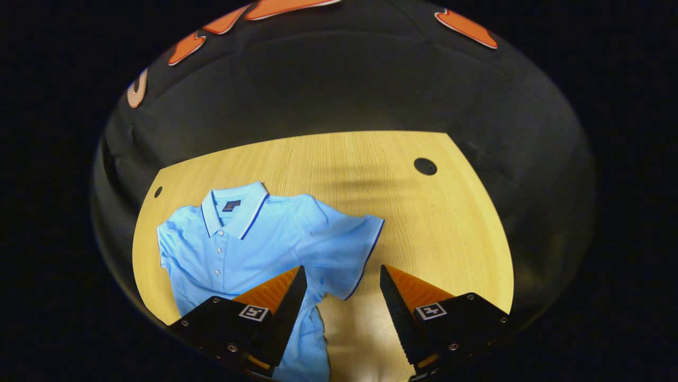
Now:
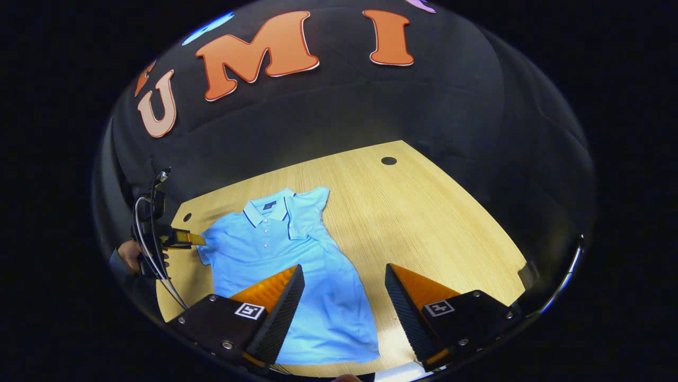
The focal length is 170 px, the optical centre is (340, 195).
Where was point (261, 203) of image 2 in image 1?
[223, 199]
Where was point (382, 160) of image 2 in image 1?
[416, 162]
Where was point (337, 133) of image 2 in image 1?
[358, 104]
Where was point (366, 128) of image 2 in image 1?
[404, 106]
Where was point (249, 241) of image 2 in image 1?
[201, 256]
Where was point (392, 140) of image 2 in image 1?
[435, 131]
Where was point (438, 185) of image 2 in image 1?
[479, 232]
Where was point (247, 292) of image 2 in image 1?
on the gripper
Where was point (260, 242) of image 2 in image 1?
[211, 264]
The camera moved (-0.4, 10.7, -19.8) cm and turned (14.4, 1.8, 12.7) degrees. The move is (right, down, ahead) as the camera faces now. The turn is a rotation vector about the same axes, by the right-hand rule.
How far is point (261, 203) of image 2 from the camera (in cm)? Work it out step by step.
In image 1: (223, 199)
Lens distortion: too large to triangulate
Depth ≈ 47.2 cm
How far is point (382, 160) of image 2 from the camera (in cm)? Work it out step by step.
In image 1: (416, 162)
Lens distortion: too large to triangulate
Depth ≈ 55.7 cm
